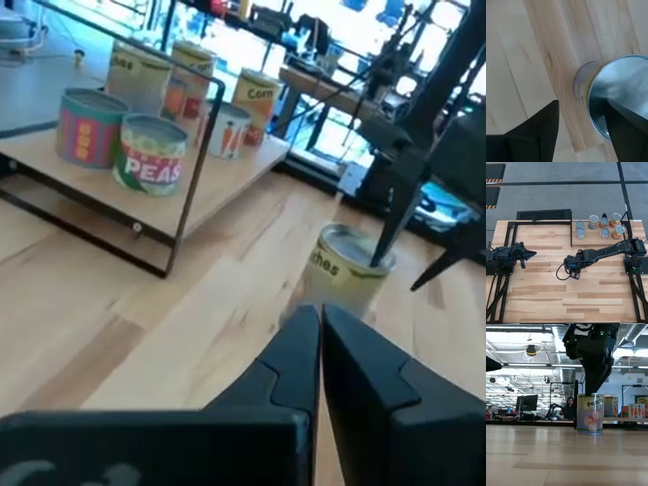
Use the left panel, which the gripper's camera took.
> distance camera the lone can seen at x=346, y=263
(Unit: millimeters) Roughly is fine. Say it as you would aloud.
Three hundred thirty-nine millimetres
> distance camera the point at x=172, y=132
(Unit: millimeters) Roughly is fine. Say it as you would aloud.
Four hundred thirty-four millimetres
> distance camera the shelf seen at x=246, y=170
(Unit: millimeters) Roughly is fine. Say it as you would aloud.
Five hundred seventy-eight millimetres
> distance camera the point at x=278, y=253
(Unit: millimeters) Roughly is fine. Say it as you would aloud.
Five hundred fourteen millimetres
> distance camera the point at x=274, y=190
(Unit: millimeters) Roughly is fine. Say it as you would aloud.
Six hundred seventy-eight millimetres
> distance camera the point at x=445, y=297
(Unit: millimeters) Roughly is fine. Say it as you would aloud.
Five hundred fifty-nine millimetres
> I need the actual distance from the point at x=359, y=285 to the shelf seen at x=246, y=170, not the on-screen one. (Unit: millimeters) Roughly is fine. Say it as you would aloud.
Two hundred eighty millimetres
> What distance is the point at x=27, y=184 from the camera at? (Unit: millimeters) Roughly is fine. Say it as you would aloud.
Four hundred fifty-six millimetres
